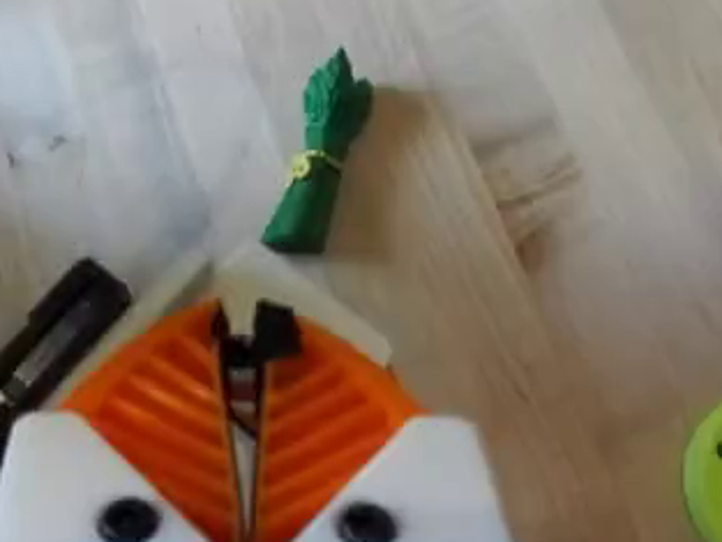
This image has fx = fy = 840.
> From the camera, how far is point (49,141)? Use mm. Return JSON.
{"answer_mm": 444}
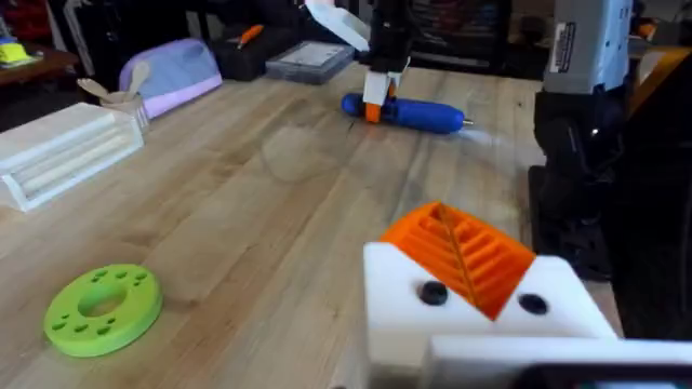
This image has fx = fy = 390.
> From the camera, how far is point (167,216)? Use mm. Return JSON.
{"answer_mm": 478}
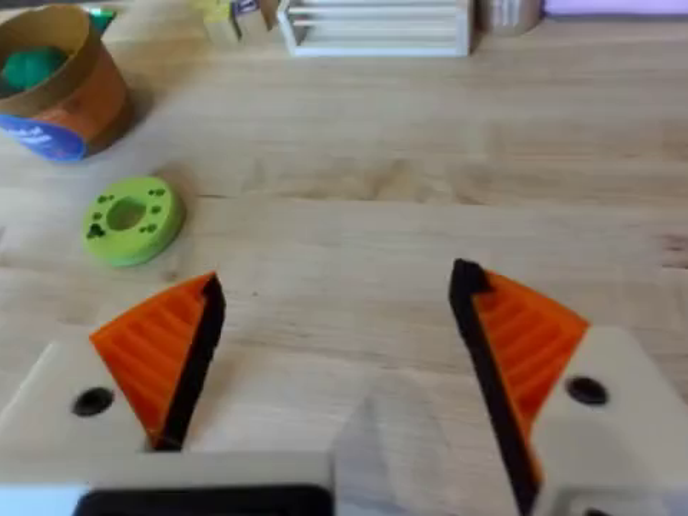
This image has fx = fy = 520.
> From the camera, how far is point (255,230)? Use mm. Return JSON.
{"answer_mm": 444}
